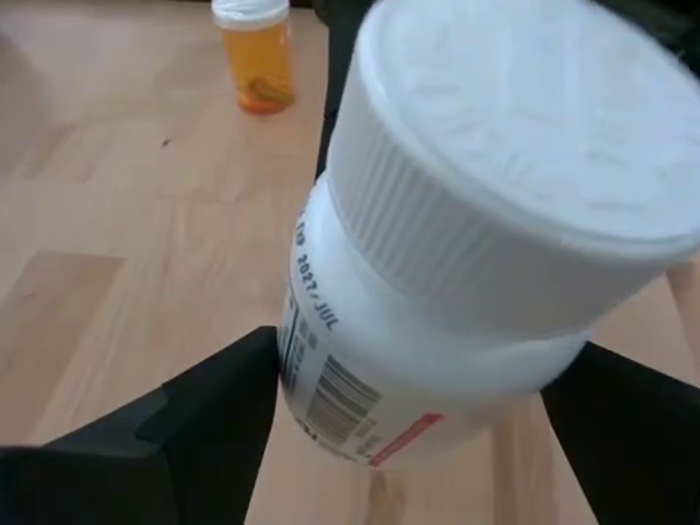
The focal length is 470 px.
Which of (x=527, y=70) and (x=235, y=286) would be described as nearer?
(x=527, y=70)

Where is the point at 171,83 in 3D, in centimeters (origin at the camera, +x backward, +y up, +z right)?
(-34.9, 13.0, -13.0)

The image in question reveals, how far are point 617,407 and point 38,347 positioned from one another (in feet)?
0.771

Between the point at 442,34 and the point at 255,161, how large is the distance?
0.254m

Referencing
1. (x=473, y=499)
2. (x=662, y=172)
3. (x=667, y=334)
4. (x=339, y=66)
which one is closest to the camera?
(x=662, y=172)

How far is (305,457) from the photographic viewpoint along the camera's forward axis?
0.185 metres

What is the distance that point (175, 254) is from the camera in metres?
0.250

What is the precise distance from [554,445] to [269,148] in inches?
9.04

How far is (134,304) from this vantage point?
0.232m

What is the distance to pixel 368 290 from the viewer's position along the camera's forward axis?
0.063 m

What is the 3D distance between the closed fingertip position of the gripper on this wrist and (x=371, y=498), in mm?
96

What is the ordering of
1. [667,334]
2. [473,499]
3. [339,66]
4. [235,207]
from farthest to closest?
1. [235,207]
2. [667,334]
3. [473,499]
4. [339,66]

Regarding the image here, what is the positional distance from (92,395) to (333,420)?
161mm

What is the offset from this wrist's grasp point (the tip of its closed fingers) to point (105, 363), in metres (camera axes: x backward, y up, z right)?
(-0.103, -0.025, -0.123)

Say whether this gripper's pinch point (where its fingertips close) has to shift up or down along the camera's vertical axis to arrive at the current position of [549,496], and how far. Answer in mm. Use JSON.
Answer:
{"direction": "down", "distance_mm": 68}

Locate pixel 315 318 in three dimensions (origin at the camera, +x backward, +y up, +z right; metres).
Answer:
(-0.070, -0.008, -0.005)

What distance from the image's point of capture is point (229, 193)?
277mm

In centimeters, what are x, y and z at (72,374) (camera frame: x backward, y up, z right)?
(-21.0, -4.9, -12.2)

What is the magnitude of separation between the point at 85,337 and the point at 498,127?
227mm

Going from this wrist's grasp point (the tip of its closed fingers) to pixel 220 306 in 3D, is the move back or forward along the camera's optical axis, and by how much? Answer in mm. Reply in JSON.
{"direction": "forward", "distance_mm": 120}

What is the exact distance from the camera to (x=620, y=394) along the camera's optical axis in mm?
73

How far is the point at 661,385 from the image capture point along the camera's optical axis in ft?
0.234

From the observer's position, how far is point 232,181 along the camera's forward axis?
11.15 inches

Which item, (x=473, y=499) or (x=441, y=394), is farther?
(x=473, y=499)

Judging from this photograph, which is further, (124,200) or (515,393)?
(124,200)

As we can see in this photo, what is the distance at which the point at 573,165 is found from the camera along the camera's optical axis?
0.148ft

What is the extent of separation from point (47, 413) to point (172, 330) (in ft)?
0.192
